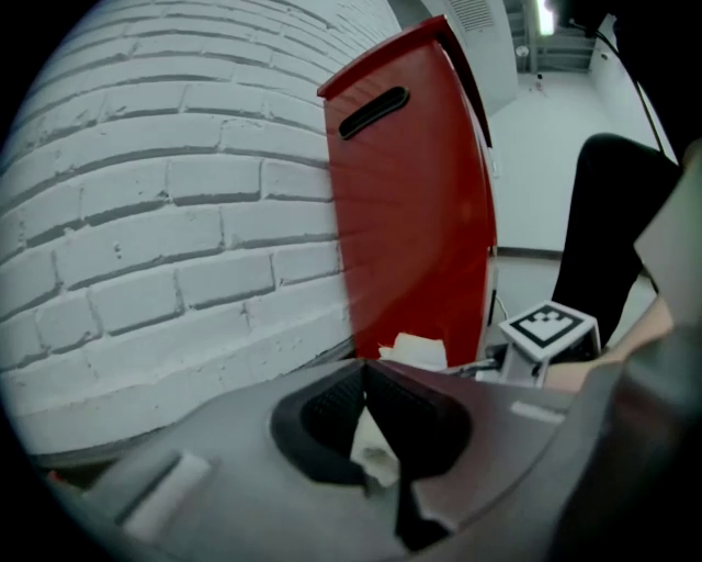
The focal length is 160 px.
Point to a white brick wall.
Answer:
(165, 242)

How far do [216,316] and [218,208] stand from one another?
13.7 centimetres

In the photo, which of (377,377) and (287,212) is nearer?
(377,377)

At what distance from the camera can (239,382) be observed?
17.9cm

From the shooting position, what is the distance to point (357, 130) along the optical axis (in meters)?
0.152

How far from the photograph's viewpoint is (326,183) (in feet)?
0.862

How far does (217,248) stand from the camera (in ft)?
0.544

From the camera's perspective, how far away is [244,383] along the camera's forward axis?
18.4cm

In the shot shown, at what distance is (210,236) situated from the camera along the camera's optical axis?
15.7 centimetres

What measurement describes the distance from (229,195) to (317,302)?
8.09 inches

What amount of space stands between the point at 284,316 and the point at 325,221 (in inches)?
6.73

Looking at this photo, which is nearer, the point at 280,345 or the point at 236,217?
the point at 236,217

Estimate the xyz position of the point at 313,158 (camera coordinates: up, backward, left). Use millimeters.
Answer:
(204, -238, 75)

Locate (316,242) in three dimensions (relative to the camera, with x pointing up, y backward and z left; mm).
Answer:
(61, -265, 68)

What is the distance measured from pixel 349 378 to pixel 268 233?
20.9 cm

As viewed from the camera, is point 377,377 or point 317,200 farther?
point 317,200

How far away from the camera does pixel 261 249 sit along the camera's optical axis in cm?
20.6

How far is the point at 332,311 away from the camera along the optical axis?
293mm
